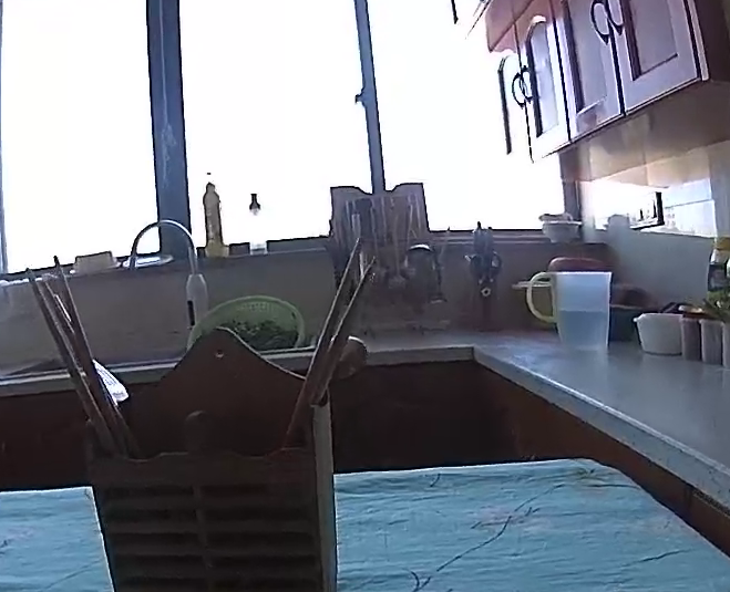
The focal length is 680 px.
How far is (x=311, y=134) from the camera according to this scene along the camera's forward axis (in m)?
2.387

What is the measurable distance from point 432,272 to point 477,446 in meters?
0.864

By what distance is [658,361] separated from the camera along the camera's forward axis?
109.3cm

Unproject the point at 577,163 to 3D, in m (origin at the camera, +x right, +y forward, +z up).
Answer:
(0.655, 2.027, 0.433)

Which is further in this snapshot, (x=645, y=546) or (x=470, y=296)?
(x=470, y=296)

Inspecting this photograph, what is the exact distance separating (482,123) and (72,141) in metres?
1.448

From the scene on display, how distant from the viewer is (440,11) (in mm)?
2443

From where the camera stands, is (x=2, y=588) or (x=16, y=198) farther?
(x=16, y=198)

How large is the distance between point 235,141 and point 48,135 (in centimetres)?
66.5

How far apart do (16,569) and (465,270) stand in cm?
184.5

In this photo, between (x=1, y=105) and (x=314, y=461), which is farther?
(x=1, y=105)

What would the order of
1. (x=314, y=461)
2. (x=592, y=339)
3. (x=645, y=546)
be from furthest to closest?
1. (x=592, y=339)
2. (x=645, y=546)
3. (x=314, y=461)

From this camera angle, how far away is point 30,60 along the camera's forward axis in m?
2.157

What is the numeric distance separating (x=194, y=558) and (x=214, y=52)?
2245 mm

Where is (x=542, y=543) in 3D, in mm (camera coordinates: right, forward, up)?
(134, 466, -177)

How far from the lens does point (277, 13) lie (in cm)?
234.3

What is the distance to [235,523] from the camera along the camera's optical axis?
0.363 meters

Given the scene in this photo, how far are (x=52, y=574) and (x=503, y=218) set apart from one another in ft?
6.920

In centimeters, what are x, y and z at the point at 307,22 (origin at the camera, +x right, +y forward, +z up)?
(-18.6, 236.6, 101.9)

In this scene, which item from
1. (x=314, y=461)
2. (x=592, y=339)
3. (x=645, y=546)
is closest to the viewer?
(x=314, y=461)

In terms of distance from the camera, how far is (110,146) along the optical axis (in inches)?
88.23

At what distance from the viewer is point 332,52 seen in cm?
238.9

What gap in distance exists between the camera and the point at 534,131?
172.9cm
